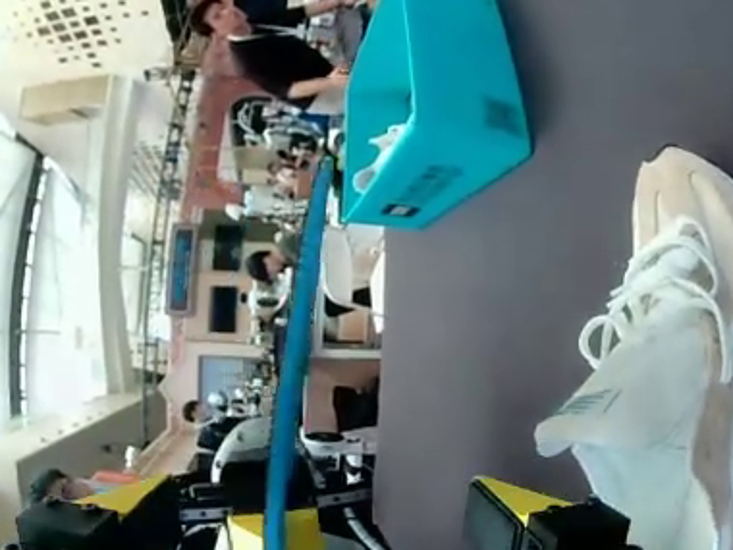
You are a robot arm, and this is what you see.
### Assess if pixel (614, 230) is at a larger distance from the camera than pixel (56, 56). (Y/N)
N

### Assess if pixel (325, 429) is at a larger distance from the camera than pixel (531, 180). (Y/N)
Y

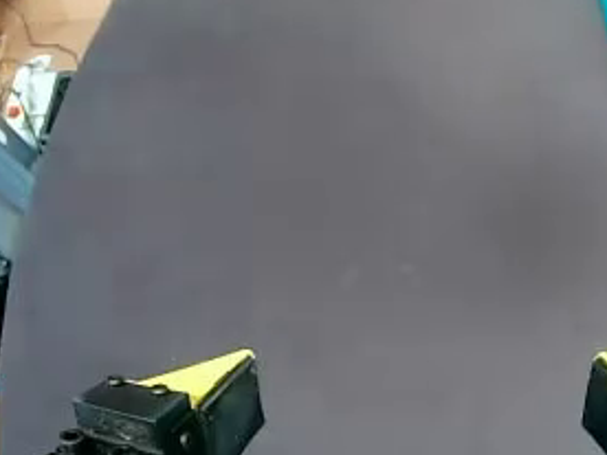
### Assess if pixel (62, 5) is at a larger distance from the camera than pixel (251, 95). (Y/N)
Y

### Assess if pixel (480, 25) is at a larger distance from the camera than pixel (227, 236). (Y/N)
Y

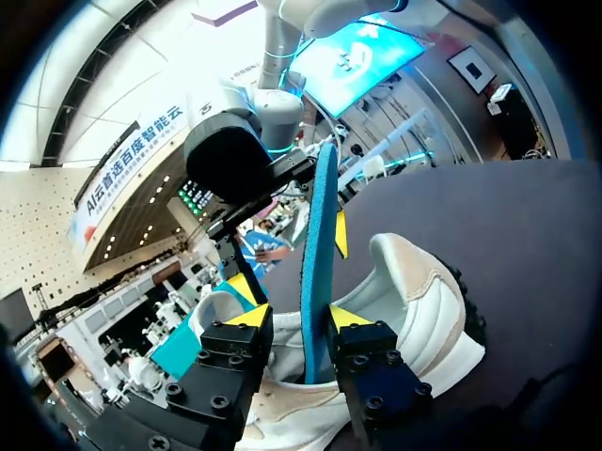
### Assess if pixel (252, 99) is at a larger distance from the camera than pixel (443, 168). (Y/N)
N

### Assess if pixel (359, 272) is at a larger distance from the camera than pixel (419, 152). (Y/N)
N

